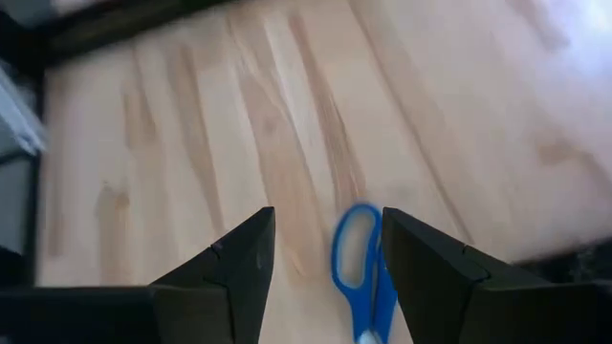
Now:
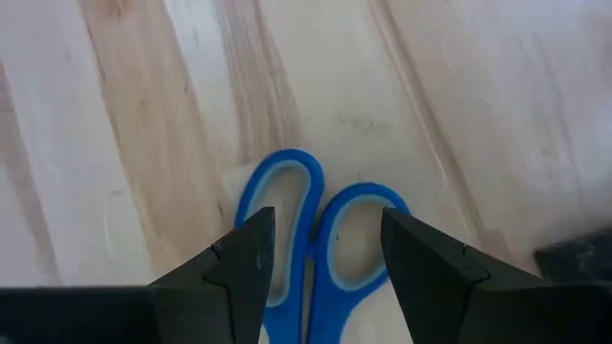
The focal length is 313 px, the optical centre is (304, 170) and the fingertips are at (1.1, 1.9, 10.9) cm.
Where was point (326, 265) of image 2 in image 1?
[384, 268]
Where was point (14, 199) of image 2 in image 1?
[213, 229]
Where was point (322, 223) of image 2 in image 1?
[382, 243]
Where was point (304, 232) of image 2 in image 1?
[372, 249]
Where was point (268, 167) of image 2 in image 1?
[350, 214]
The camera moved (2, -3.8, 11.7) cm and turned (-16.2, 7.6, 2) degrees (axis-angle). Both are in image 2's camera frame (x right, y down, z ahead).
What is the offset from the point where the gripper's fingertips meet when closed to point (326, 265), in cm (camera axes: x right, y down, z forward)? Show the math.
In image 1: (384, 268)
Lens distortion: small
Corrected for the turn = (384, 268) rotated by (16.2, -7.6, -2) degrees = (340, 173)
Parallax in y = 173 - 265 = -92 px
Pixels from centre = 173 - 170 = 3 px
Depth = (focal length * move down - pixels from centre * move ahead) / parallax = (313 * (-3.8) - 3 * 11.7) / (-92) = (-1189.4 - 35.1) / (-92) = -1224.5 / (-92) = 13.3 cm
Right of the camera = (x - centre x) * depth / focal length = (326 - 304) * 13.3 / 313 = 0.9 cm
Down from the camera = (y - centre y) * depth / focal length = (265 - 170) * 13.3 / 313 = 4.0 cm
Offset = (right, down, depth) - fingertips = (0.9, 4.0, 13.3) - (1.1, 1.9, 10.9) = (-0.2, 2.1, 2.4) cm
Between the fingers? no
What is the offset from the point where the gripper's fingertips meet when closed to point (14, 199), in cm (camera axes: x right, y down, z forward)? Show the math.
In image 1: (213, 229)
Lens distortion: small
Corrected for the turn = (213, 229) rotated by (16.2, -7.6, -2) degrees = (168, 144)
Parallax in x = 168 - 14 = 154 px
Pixels from centre = 168 - 304 = -136 px
Depth = (focal length * move right - pixels from centre * move ahead) / parallax = (313 * 2 - (-136) * 11.7) / 154 = (626 - (-1591.2)) / 154 = 2217.2 / 154 = 14.4 cm
Right of the camera: about -13.6 cm
Down from the camera: about 1.4 cm
Offset = (right, down, depth) - fingertips = (-13.6, 1.4, 14.4) - (1.1, 1.9, 10.9) = (-14.7, -0.5, 3.5) cm
Between the fingers? no
